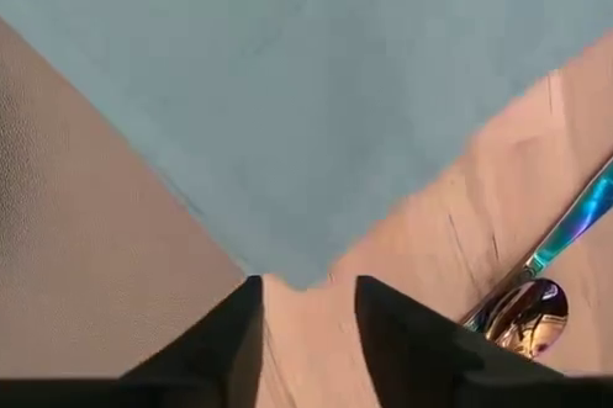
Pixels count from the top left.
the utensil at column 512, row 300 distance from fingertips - 16.0 centimetres
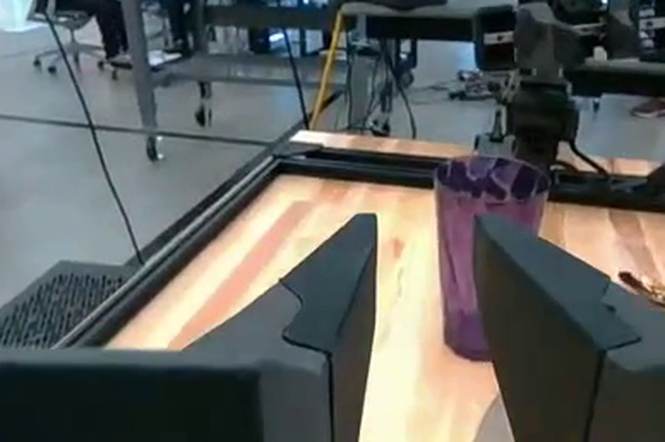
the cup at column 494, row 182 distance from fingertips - 37.2 centimetres
